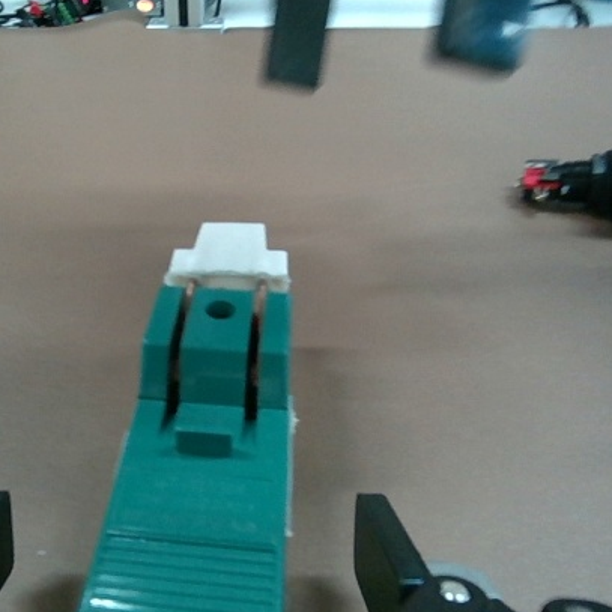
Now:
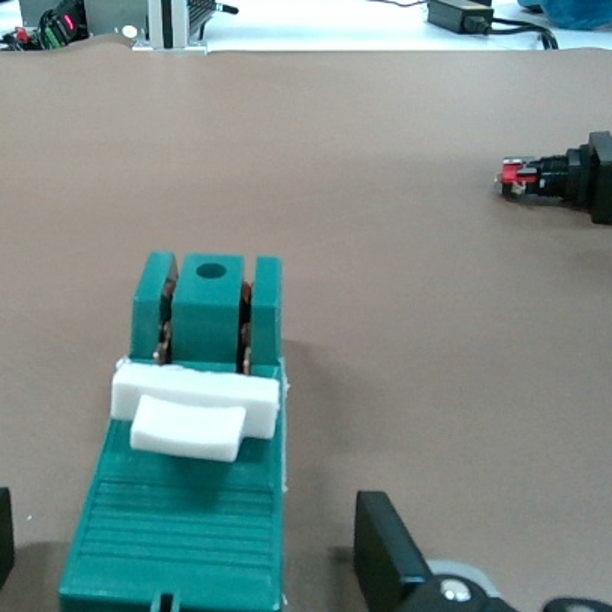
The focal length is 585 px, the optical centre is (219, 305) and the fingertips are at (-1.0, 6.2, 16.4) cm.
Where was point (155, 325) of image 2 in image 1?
[164, 368]
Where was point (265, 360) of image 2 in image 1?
[273, 404]
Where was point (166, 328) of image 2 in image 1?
[175, 369]
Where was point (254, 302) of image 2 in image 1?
[263, 347]
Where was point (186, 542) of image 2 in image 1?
[189, 604]
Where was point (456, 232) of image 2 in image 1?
[473, 241]
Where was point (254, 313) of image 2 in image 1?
[263, 357]
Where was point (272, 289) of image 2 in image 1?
[282, 330]
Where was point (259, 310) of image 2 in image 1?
[267, 355]
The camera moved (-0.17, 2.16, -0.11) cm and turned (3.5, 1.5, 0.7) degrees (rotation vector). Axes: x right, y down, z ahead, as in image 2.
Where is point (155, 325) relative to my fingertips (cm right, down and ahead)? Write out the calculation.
In image 1: (164, 368)
Lens distortion: small
Without the rotation = (164, 368) rotated by (-3.5, -1.5, -0.7) degrees = (149, 405)
Shift in y = 405 - 325 = 80 px
Pixels from centre = 405 - 305 = 100 px
Depth = (focal length * move down - pixels from centre * move ahead) / shift = (585 * 2.16 - 100 * (-0.11)) / 80 = (1263.6 - (-11)) / 80 = 1274.6 / 80 = 15.9 cm
Right of the camera = (x - centre x) * depth / focal length = (155 - 219) * 15.9 / 585 = -1.7 cm
Down from the camera = (y - centre y) * depth / focal length = (325 - 305) * 15.9 / 585 = 0.5 cm
From the fingertips = (right, down, depth) - fingertips = (-1.7, 0.5, 15.9) - (-1.0, 6.2, 16.4) = (-0.7, -5.7, -0.5) cm
Would closing now pinch that exact spot? no
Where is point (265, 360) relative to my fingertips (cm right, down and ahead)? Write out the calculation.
In image 1: (273, 404)
Lens distortion: small
Without the rotation = (273, 404) rotated by (-3.5, -1.5, -0.7) degrees = (260, 440)
Shift in y = 440 - 360 = 80 px
Pixels from centre = 440 - 305 = 135 px
Depth = (focal length * move down - pixels from centre * move ahead) / shift = (585 * 2.16 - 135 * (-0.11)) / 80 = (1263.6 - (-14.85)) / 80 = 1278.45 / 80 = 16.0 cm
Right of the camera = (x - centre x) * depth / focal length = (265 - 219) * 16.0 / 585 = 1.3 cm
Down from the camera = (y - centre y) * depth / focal length = (360 - 305) * 16.0 / 585 = 1.5 cm
From the fingertips = (right, down, depth) - fingertips = (1.3, 1.5, 16.0) - (-1.0, 6.2, 16.4) = (2.3, -4.7, -0.4) cm
Would closing now pinch that exact spot? no
